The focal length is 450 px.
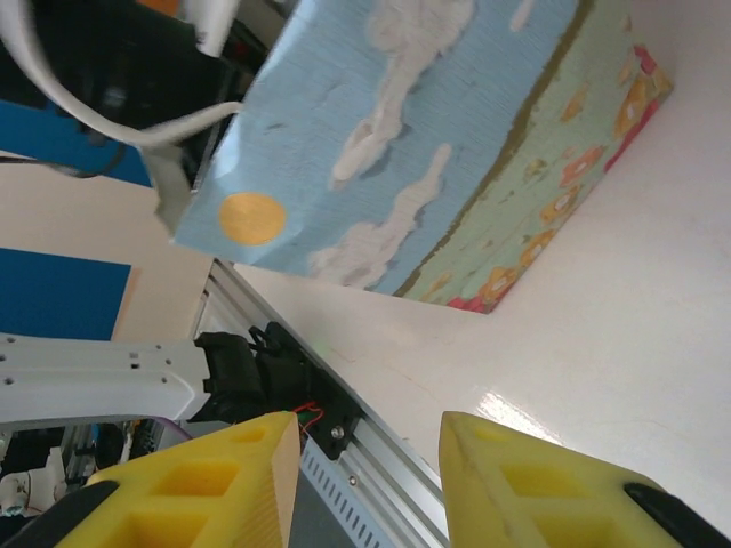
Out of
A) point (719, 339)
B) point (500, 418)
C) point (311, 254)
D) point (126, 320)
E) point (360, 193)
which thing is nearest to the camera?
point (360, 193)

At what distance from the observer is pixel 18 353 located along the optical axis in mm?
324

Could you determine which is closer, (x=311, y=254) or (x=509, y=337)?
(x=311, y=254)

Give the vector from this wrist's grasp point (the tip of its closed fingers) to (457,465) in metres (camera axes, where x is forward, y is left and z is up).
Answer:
(-0.016, -0.015, 0.000)

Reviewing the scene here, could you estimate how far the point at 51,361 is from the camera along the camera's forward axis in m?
0.335

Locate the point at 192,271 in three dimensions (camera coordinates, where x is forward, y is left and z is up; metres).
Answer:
(0.740, 0.282, 0.005)

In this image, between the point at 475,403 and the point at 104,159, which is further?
the point at 104,159

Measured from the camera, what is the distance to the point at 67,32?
0.550 feet

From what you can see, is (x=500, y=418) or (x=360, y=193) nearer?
(x=360, y=193)

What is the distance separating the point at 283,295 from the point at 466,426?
0.536m

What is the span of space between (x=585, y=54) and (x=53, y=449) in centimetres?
146.3

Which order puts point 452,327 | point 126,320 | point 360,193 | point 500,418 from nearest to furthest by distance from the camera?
point 360,193 < point 500,418 < point 452,327 < point 126,320

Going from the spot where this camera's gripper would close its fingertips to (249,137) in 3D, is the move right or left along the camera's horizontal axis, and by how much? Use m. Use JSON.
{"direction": "left", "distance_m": 0.044}

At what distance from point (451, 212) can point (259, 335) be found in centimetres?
38.7

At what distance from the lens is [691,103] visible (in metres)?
0.296

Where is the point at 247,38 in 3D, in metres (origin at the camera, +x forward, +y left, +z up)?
(0.206, 0.054, 0.109)

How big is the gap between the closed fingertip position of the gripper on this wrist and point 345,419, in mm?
402

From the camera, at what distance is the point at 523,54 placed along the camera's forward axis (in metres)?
0.196

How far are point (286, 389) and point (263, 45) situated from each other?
367 mm

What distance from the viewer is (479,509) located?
0.064m

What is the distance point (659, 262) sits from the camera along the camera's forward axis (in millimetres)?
297

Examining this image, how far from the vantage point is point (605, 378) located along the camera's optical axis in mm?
312

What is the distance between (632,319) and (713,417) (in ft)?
0.236

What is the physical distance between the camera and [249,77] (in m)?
0.196

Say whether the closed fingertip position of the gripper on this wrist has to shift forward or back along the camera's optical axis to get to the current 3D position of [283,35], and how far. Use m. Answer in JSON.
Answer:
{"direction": "forward", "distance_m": 0.054}

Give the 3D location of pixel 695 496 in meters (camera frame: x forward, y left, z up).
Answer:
(0.269, -0.200, -0.134)

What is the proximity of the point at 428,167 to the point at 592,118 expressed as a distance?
121mm
